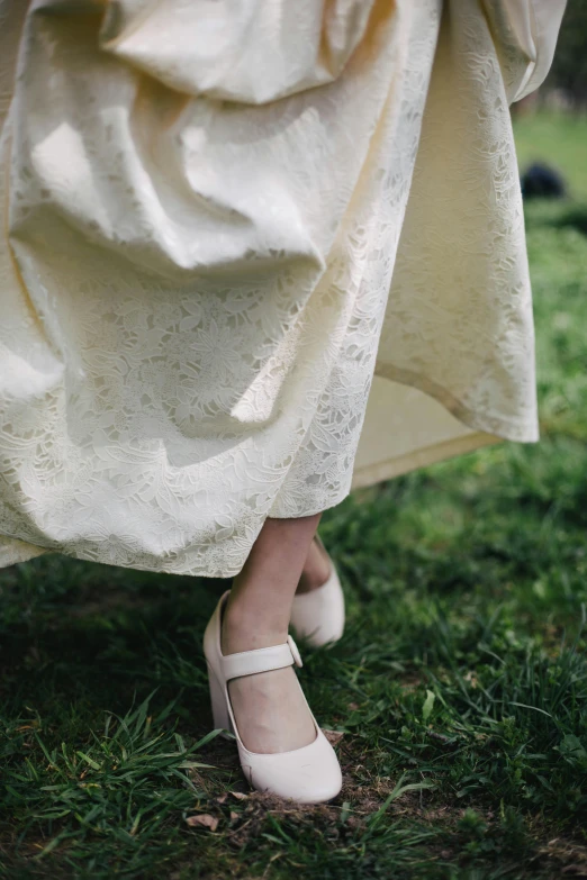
Measured across, the cream shoe seen at column 280, row 765 comes to 2.8 inches.
Lengthwise, the block heel comes in at around 2.7 inches.
The physical width of the shoe ankle strap comes out to 0.9 inches.
The block heel has a depth from the camera of 48.0 inches.
As far as I can tell, the shoe ankle strap is 46.8 inches from the camera.
